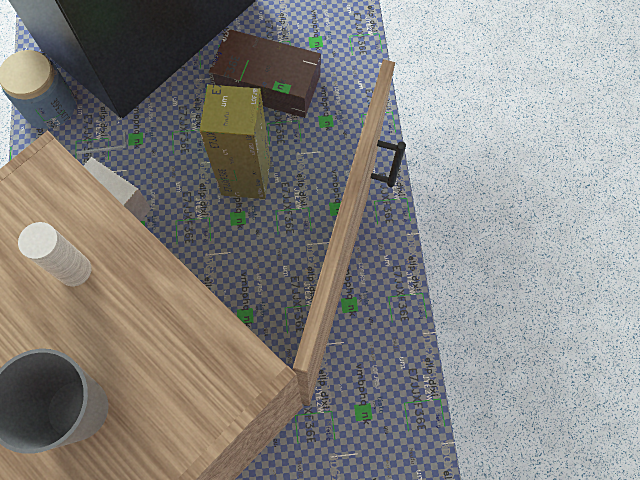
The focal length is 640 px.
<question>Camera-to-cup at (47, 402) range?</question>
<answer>56.4cm</answer>
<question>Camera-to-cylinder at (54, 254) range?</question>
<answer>53.5cm</answer>
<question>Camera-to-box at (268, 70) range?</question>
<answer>103.8cm</answer>
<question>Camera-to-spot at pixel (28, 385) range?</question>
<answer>53.0cm</answer>
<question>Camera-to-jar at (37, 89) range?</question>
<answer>97.5cm</answer>
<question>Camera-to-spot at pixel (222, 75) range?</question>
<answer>103.4cm</answer>
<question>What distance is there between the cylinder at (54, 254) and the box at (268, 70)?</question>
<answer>59.4cm</answer>
